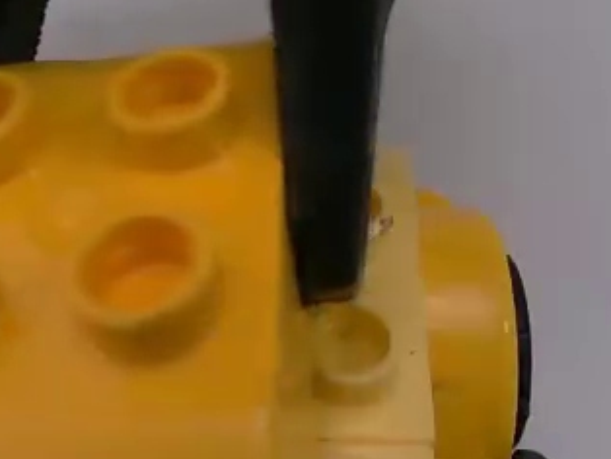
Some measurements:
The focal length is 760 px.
### how far away is the surface at (460, 96) from the camera in this shot
0.155 meters

### Depth estimate for the surface at (415, 446), please.
0.066 meters

### which one closer to camera, the surface at (606, 121) or the surface at (224, 57)?
the surface at (224, 57)

